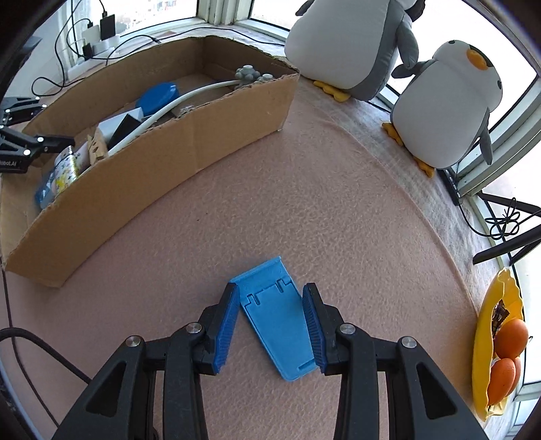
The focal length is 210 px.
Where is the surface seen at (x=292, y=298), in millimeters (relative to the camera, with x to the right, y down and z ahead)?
(13, 40, 128)

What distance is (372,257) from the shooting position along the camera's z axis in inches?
6.18

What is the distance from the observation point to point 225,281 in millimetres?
129

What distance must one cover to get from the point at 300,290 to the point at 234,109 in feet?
0.42

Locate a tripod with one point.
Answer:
(508, 245)

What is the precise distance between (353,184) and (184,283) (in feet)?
0.54

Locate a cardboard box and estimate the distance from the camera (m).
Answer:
(176, 149), 0.108 m

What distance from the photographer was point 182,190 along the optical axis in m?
0.14

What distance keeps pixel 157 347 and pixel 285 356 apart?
0.08 meters

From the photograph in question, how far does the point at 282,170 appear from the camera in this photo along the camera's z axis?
0.17m

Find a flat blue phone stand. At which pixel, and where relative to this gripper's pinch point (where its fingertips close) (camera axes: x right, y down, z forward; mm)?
(276, 315), offset (2, 13, -7)

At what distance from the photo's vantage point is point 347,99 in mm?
247

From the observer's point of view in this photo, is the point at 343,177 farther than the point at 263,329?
Yes

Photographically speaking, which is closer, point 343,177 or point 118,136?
point 118,136

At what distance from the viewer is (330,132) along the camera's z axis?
0.667 ft

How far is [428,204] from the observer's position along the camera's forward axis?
0.21 m

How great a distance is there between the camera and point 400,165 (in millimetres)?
218

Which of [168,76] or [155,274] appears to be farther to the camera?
[168,76]

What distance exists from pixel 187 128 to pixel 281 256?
0.10 m

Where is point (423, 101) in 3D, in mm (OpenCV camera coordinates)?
(192, -168, 169)
